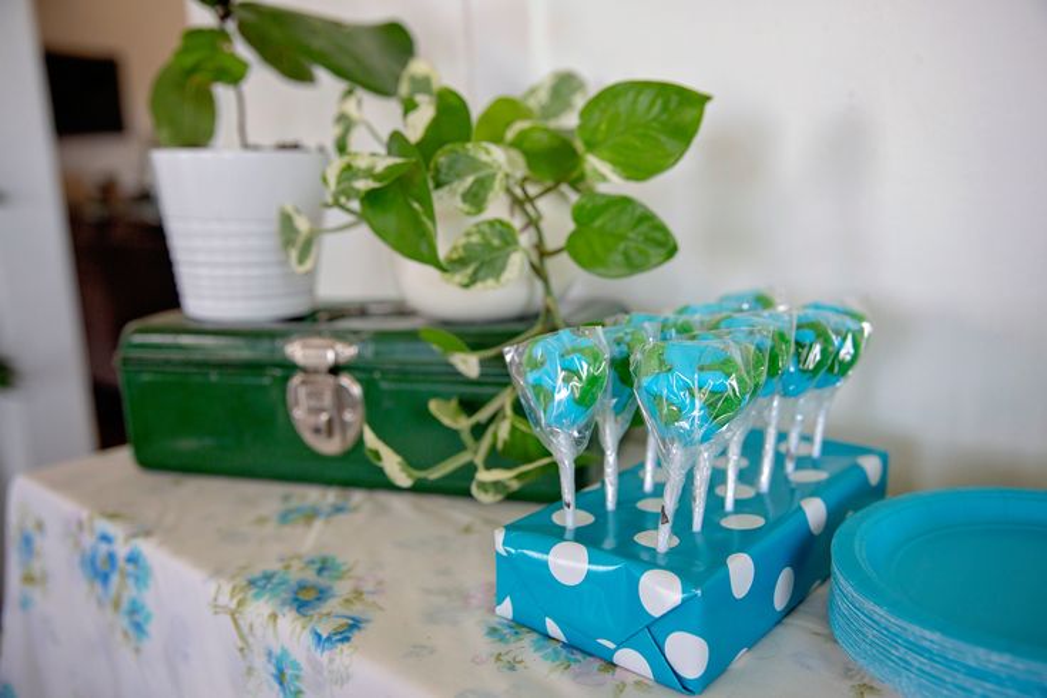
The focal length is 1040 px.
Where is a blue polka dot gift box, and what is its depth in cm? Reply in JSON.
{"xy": [688, 577], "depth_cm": 44.4}
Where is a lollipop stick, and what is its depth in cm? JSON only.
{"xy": [769, 445], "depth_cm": 53.4}
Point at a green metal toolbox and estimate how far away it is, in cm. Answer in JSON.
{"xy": [309, 396], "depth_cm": 65.9}
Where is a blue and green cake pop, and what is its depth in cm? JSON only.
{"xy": [687, 405], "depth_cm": 45.6}
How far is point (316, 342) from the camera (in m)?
0.655
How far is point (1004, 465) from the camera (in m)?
0.599
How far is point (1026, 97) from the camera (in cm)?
56.0
